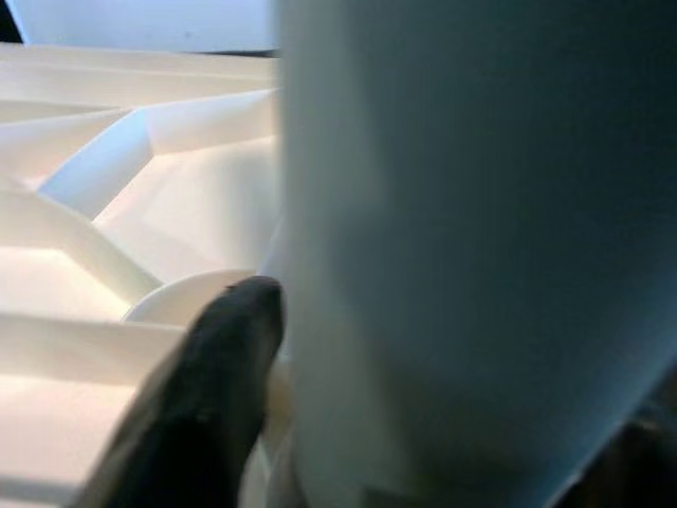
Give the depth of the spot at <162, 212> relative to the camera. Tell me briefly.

Close to 20.6 cm.

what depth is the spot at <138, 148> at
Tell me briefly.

Maybe 24.0 cm.

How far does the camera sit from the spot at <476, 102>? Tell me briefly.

Close to 4.3 cm.

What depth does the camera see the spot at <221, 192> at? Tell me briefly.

Somewhere near 22.5 cm.

